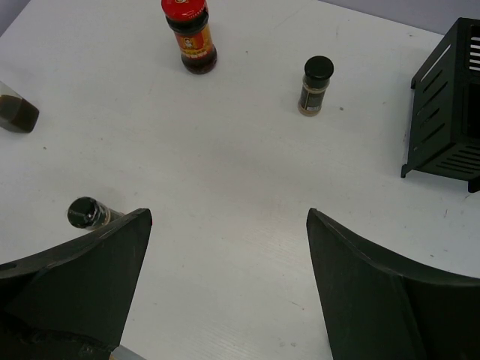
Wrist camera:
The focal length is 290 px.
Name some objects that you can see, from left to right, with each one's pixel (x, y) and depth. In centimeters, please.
- dark brown bottle: [17, 115]; 50.4 cm
- spice jar: [88, 213]; 36.8 cm
- spice jar: [188, 19]; 42.7 cm
- spice jar: [318, 70]; 40.9 cm
- black plastic basket: [445, 136]; 35.1 cm

